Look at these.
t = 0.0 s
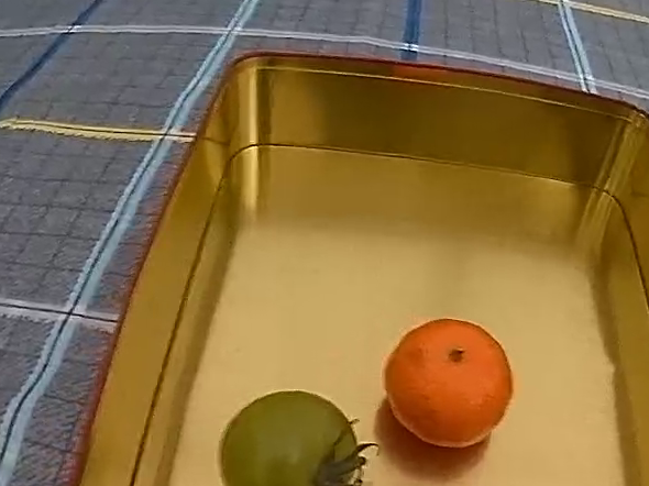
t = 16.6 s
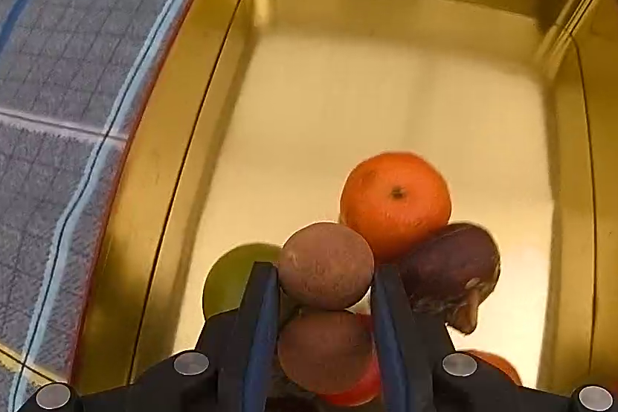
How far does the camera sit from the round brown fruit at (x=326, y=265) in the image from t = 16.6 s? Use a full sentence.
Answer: From the look of it, the round brown fruit at (x=326, y=265) in the image from t = 16.6 s is 11.2 centimetres from the camera.
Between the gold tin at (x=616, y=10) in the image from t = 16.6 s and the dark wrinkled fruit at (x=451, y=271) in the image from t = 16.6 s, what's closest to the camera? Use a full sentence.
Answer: Checking the gold tin at (x=616, y=10) in the image from t = 16.6 s against the dark wrinkled fruit at (x=451, y=271) in the image from t = 16.6 s, the one with less depth is the dark wrinkled fruit.
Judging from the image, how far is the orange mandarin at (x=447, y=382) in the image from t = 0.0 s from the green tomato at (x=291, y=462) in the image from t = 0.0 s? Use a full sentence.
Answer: The distance separating the orange mandarin at (x=447, y=382) in the image from t = 0.0 s and the green tomato at (x=291, y=462) in the image from t = 0.0 s is roughly 5.2 centimetres.
